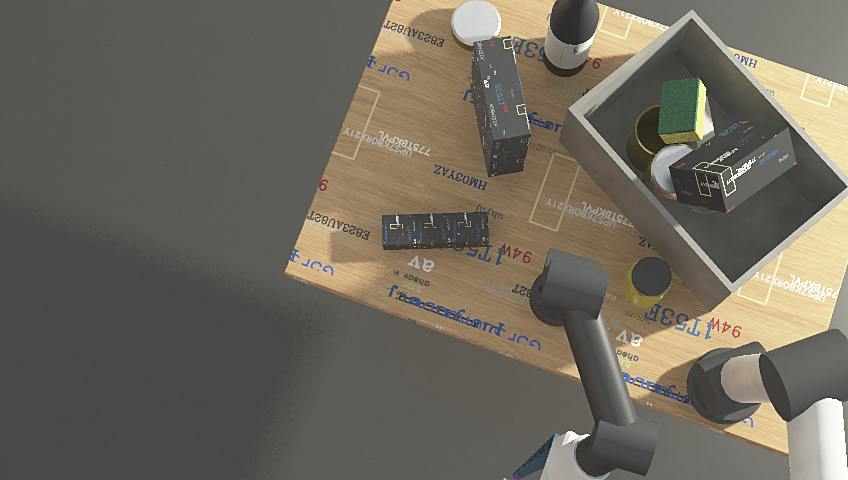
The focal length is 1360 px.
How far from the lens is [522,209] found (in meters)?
2.27

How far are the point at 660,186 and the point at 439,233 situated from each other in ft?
1.19

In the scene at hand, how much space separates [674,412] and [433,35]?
2.470 ft

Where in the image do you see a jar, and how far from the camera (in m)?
(647, 282), 2.136 m

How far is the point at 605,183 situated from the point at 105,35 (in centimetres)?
142.6

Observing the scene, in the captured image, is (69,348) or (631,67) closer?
(631,67)

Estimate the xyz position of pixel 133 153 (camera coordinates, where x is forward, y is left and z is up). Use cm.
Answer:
(307.3, 65.6, 19.5)

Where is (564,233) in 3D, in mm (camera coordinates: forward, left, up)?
(2257, -233, 11)

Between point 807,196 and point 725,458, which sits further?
point 725,458

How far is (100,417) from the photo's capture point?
9.642 feet

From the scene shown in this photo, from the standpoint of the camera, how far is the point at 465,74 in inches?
91.38

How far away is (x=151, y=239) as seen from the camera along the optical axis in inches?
119.19

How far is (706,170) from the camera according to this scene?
2.03 meters

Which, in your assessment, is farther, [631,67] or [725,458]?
[725,458]

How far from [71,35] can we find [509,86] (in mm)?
1427

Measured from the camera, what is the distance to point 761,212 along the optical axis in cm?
225.9

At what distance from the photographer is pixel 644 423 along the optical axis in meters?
1.72

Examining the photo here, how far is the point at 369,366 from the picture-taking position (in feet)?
9.71
